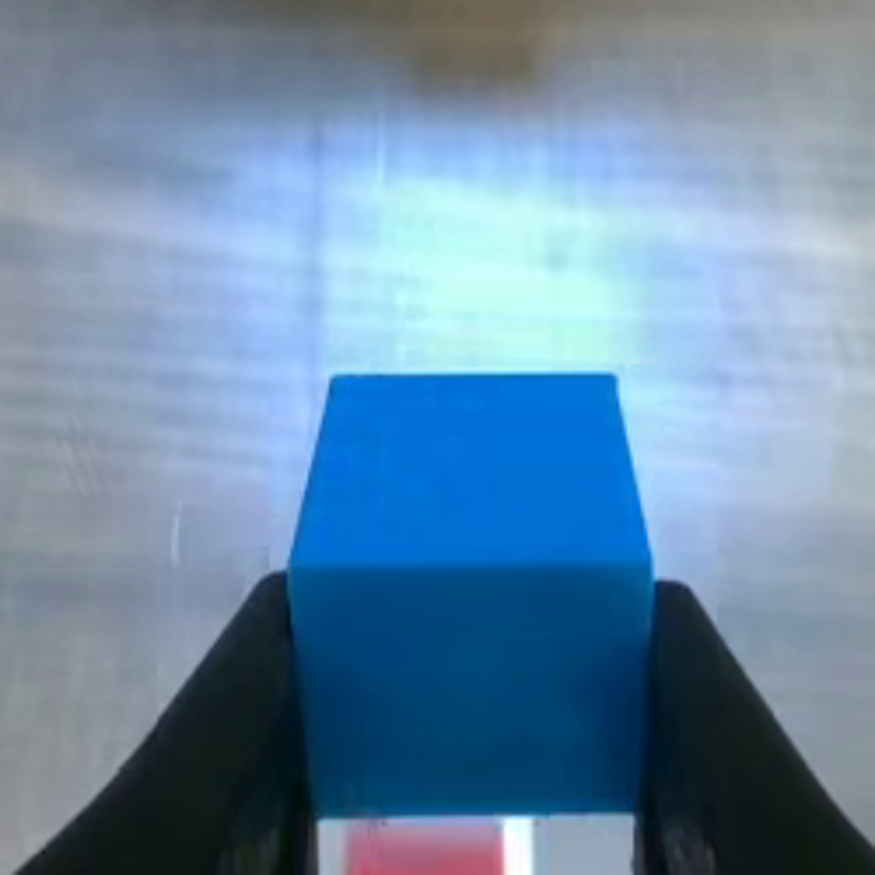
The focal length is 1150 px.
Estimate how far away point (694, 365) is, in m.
0.182
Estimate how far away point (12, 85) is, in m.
0.162
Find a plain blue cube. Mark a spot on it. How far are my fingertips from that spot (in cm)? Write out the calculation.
Where the fingertips would meet: at (491, 644), depth ≈ 9.9 cm
Plain blue cube: at (474, 593), depth ≈ 8.2 cm
Ahead = object depth − fingertip depth = 8.2 − 9.9 = -1.7 cm
Right of the fingertips ≈ -0.1 cm
Down from the fingertips ≈ -0.9 cm
Total distance = √(ahead² + right² + down²) = √((-1.7)² + (-0.1)² + (-0.9)²) = 1.9 cm
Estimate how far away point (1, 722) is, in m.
0.209
